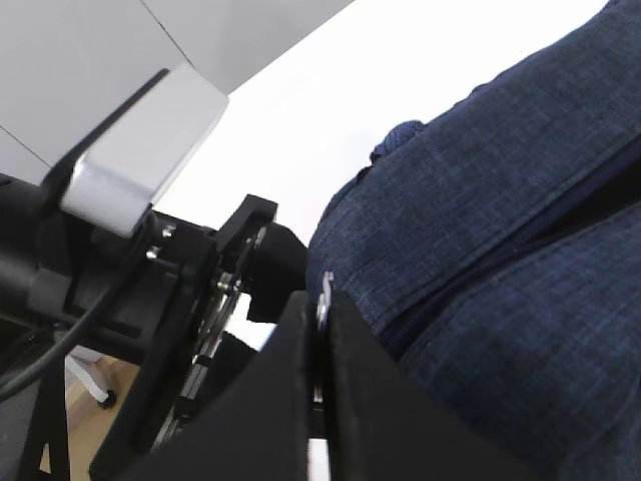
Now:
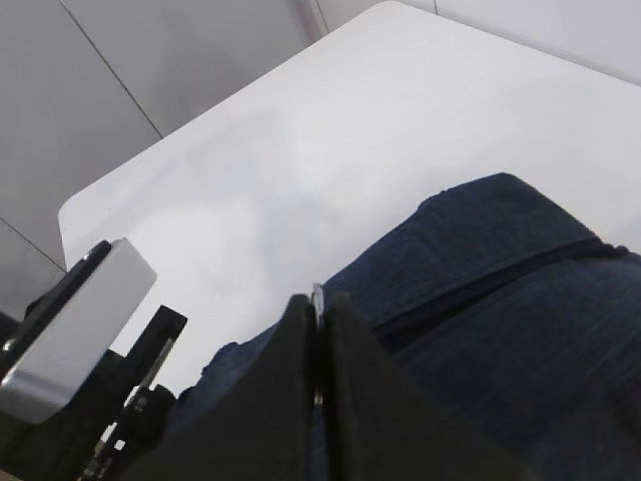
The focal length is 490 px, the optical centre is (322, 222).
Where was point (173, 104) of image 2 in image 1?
[238, 63]
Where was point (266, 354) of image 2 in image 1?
on the gripper
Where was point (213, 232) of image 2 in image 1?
[284, 182]
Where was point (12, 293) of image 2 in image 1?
hidden
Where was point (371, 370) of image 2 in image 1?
on the gripper
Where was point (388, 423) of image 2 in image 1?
on the gripper
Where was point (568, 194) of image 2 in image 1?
out of view
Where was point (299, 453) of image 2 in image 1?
on the gripper
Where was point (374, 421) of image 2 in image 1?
on the gripper
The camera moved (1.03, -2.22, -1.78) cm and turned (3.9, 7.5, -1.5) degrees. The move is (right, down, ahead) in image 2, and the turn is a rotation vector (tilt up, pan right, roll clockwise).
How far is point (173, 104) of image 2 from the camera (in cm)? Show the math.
In image 1: (238, 63)
Lens distortion: small
With the camera's turn undone = (238, 63) rotated by (-3.9, -7.5, 1.5) degrees = (176, 92)
Parallax in y = 92 − 104 = -12 px
Pixels from centre = 92 − 222 = -130 px
Depth = (focal length × move down − pixels from centre × move ahead) ÷ parallax = (490 × (-2.22) − (-130) × (-1.78)) ÷ (-12) = (-1087.8 − 231.4) ÷ (-12) = -1319.2 ÷ (-12) = 109.9 cm
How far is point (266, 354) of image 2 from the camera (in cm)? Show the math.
In image 1: it moves with the camera, so can't triangulate
Depth ≈ 9.0 cm
